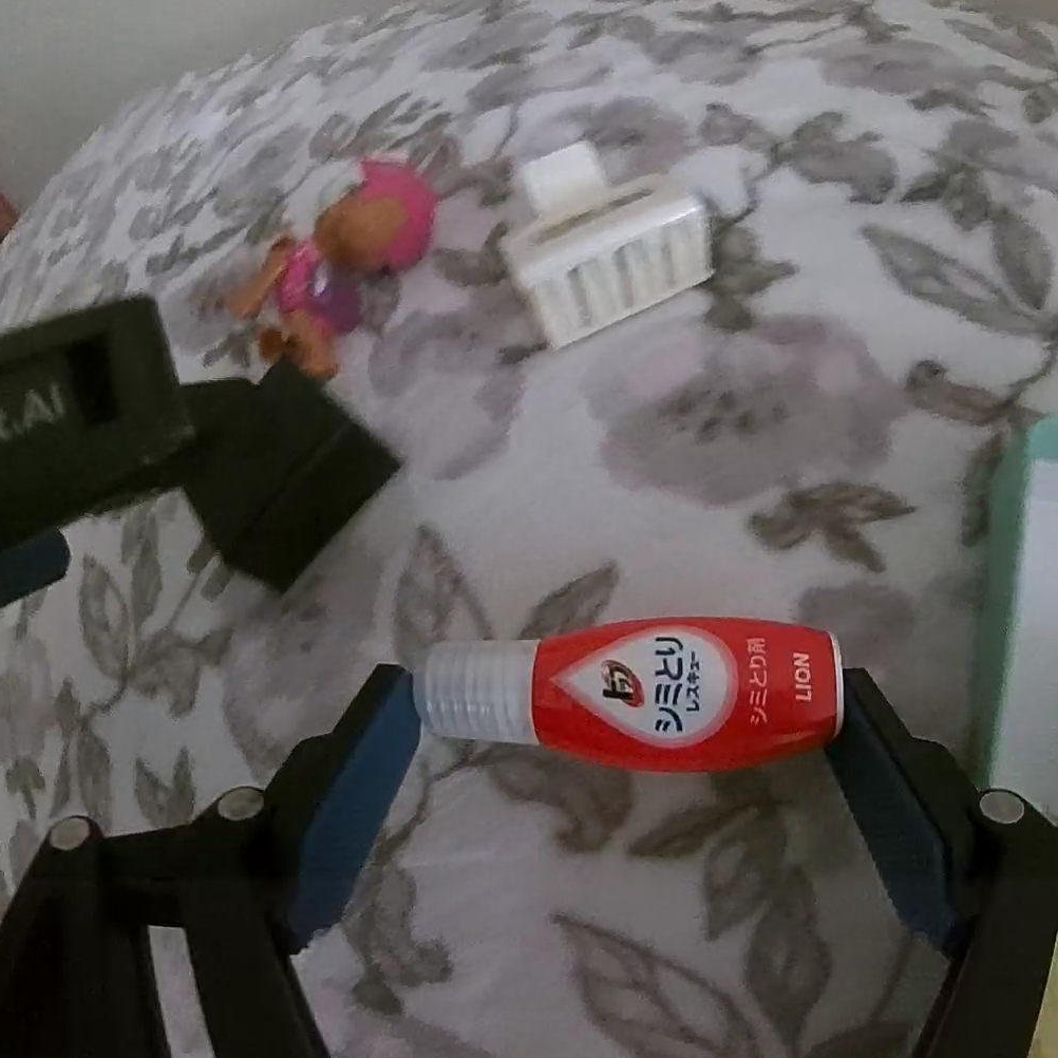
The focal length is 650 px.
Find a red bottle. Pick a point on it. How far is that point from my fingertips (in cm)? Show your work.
Where the fingertips would meet: at (619, 677), depth ≈ 12.9 cm
Red bottle: at (652, 691), depth ≈ 10.3 cm
Forward = object depth − fingertip depth = 10.3 − 12.9 = -2.6 cm
Right of the fingertips ≈ 0.5 cm
Down from the fingertips ≈ -0.5 cm
Total distance = √(forward² + right² + down²) = √((-2.6)² + 0.5² + (-0.5)²) = 2.7 cm
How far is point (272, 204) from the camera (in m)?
0.254
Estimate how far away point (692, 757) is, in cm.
10.2
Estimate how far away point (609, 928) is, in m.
0.114
